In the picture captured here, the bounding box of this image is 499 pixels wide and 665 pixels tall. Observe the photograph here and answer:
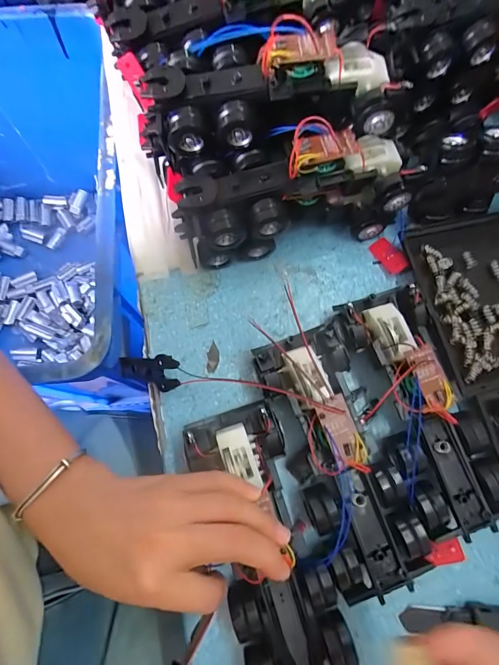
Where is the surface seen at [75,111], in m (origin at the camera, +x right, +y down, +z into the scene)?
(-0.289, -0.368, 0.593)

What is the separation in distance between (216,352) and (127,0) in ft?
1.01

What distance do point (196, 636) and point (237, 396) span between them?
6.31 inches

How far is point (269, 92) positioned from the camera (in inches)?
10.01

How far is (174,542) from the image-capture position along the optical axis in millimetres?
196

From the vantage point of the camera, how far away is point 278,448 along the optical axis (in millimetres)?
265

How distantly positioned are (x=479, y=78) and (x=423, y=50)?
80 millimetres

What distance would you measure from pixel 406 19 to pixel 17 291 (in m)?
0.75

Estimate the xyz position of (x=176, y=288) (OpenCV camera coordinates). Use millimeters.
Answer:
(-67, -41, 328)

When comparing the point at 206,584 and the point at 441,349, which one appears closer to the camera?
the point at 206,584

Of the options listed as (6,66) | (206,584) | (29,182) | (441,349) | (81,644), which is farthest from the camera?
(29,182)

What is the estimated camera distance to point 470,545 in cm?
28.0

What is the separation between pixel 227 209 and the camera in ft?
0.91

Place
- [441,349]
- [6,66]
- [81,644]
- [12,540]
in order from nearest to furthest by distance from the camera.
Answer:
[12,540] < [441,349] < [81,644] < [6,66]

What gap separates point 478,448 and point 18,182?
0.88 m

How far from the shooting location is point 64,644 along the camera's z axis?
310mm

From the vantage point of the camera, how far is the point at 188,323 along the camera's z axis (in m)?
0.32

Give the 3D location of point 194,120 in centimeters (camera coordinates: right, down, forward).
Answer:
(-4.1, -15.7, 26.4)

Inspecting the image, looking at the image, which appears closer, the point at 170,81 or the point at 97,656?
the point at 170,81

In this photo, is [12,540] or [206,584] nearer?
[206,584]

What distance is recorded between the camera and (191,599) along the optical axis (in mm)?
195

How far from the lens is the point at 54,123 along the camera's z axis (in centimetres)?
61.3

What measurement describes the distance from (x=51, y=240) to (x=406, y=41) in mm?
702
